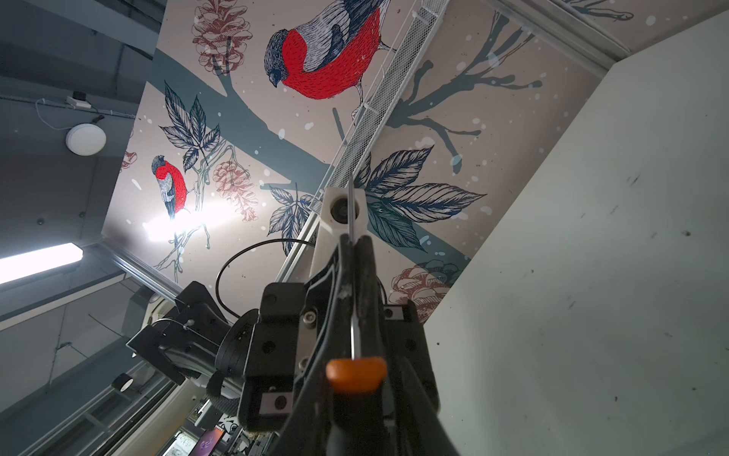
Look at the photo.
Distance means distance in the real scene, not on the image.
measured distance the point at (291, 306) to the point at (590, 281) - 31.5 centimetres.
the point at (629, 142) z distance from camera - 33.0 centimetres.
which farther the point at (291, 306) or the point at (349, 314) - The point at (291, 306).
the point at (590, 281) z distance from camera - 27.6 centimetres.
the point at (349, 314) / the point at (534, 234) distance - 42.7 centimetres.
